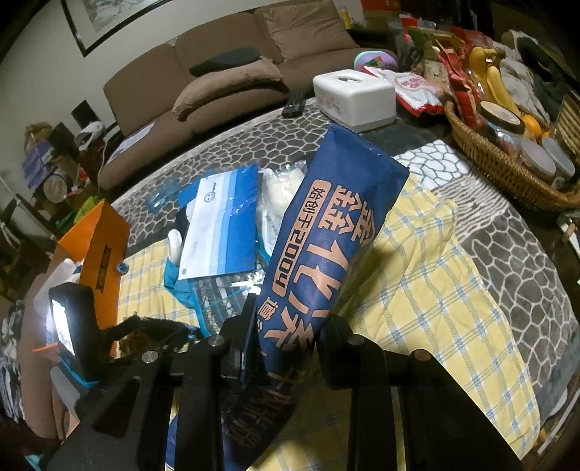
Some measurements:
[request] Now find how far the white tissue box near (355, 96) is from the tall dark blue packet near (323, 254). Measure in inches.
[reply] 14.2
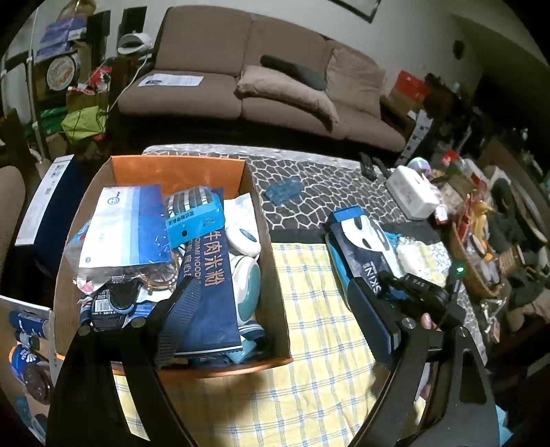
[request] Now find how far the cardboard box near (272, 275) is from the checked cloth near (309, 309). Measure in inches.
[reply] 4.5
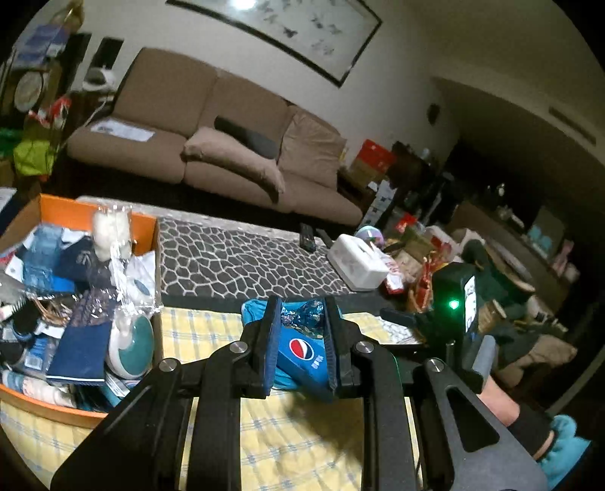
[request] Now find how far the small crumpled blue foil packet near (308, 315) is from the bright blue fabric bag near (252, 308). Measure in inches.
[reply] 11.5
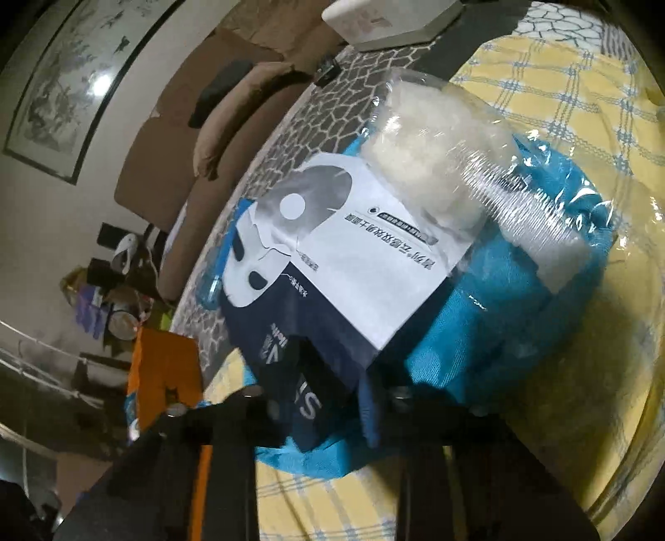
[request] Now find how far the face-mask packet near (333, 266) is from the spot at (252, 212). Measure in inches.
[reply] 3.7
